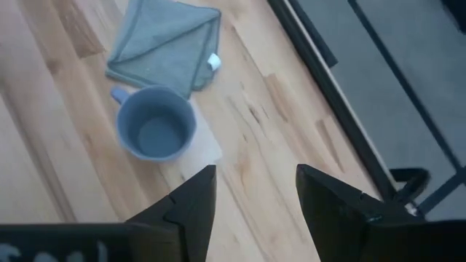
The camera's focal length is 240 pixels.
Question: How close are the fingertips to the handle at column 119, row 94, distance-wise in inches? Answer in JSON.
Answer: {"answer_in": 9.4}

Question: Along the line the hand is pointing, how far ahead of the fingertips does the blue-grey handled mug at column 156, row 119 lie in inches? Answer in JSON.
Answer: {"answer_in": 9.9}

Question: left/right + up/down from the gripper's centerline to the cloth at column 165, row 44
Report lengths in inches. Answer in JSON. Positive means right and down.
Answer: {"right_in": -4.8, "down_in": -2.1}

Question: State whether the blue-grey handled mug at column 156, row 119 appears left or right of the gripper. Answer in JSON.
Answer: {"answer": "left"}

Question: How far must the end effector move forward until its tips are level with the cloth at column 165, row 44 in inches? Answer in JSON.
Answer: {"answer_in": 12.4}

